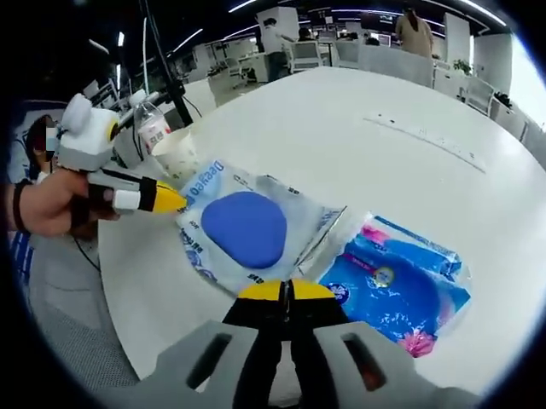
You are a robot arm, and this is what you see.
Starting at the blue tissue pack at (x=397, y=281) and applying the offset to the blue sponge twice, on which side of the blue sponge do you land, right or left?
Left

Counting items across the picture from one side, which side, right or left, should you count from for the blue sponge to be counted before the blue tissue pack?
Left

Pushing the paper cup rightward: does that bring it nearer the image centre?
Yes

